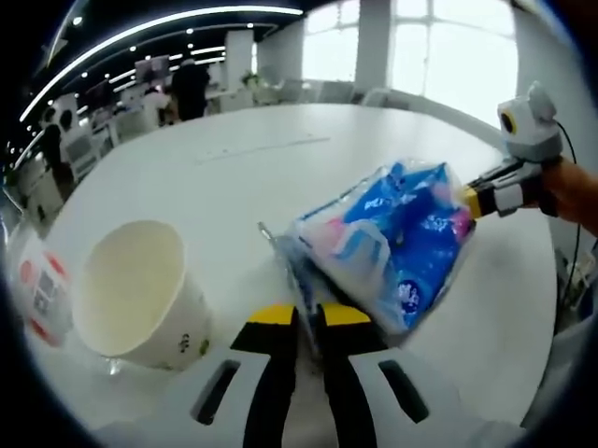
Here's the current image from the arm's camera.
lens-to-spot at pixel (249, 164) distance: 12.1 inches
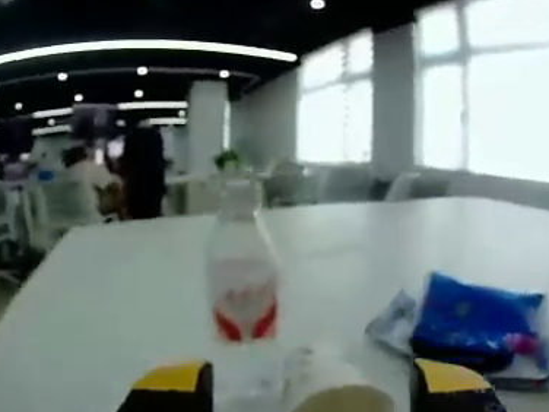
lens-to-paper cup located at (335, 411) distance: 5.8 inches
